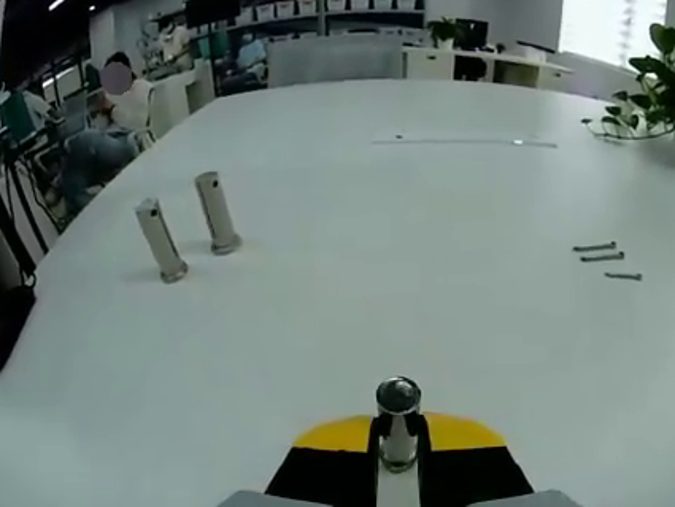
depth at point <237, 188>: 0.368 metres
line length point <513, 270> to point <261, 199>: 0.247 metres
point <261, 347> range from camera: 0.192 metres
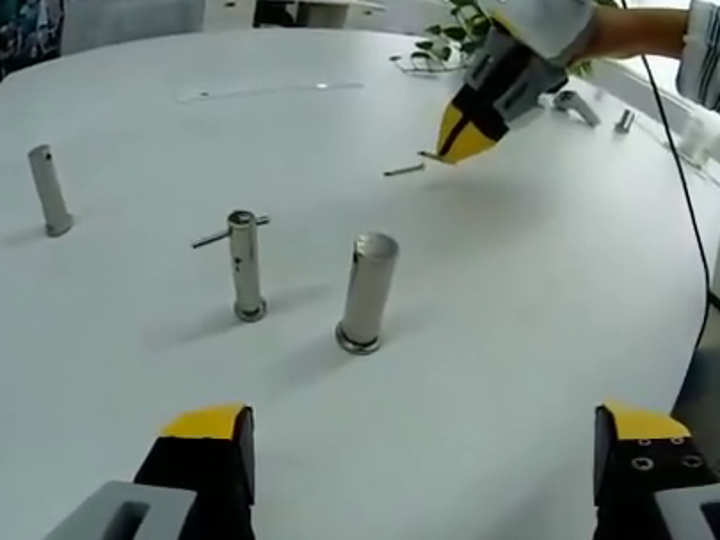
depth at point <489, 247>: 0.286 metres
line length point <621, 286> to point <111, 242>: 0.411 metres
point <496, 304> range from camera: 0.240 metres
